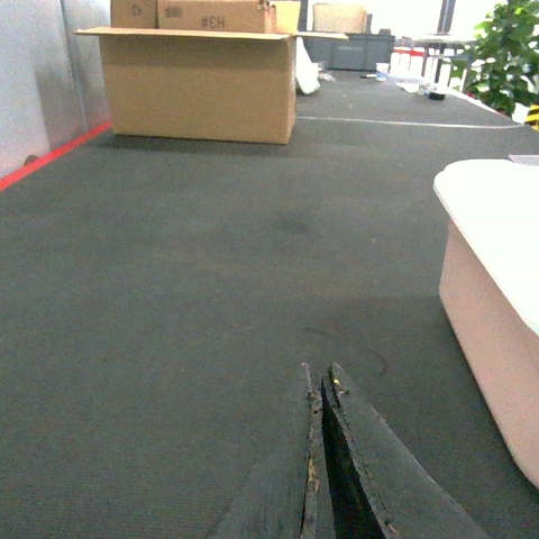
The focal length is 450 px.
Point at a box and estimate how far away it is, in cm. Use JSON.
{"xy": [208, 19], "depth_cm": 103.5}
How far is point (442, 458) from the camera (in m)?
0.344
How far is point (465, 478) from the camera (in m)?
0.329
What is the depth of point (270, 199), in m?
0.812
